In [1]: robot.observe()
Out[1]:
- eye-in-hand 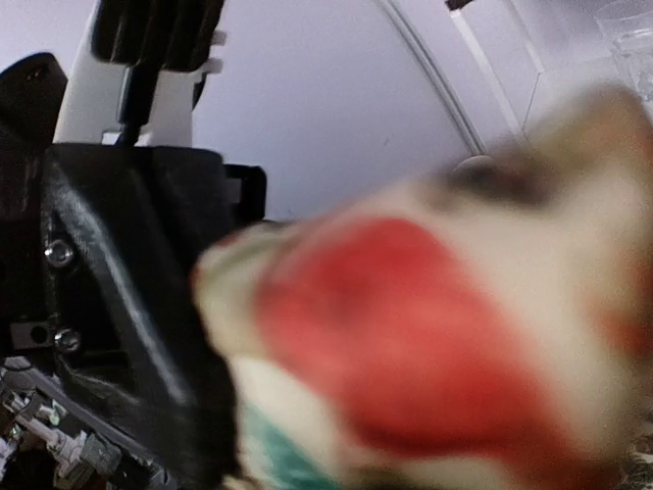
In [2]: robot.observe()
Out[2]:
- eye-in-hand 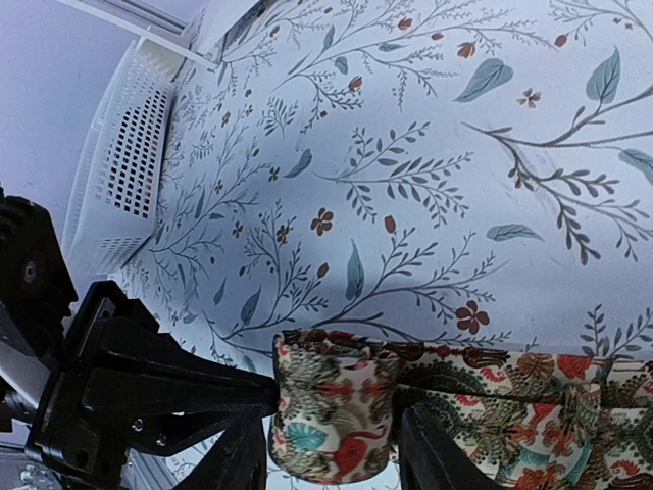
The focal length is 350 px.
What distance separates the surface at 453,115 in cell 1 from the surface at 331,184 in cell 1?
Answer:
Just about 0.349 m.
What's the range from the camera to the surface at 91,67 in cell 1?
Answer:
Close to 0.080 m.
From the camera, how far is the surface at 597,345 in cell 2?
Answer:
It's roughly 0.098 m from the lens.
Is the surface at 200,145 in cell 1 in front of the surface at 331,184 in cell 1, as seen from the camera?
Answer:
Yep.
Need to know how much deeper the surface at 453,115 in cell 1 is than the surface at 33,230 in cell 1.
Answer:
Close to 0.668 m.
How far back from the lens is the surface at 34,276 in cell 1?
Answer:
Somewhere near 0.076 m.
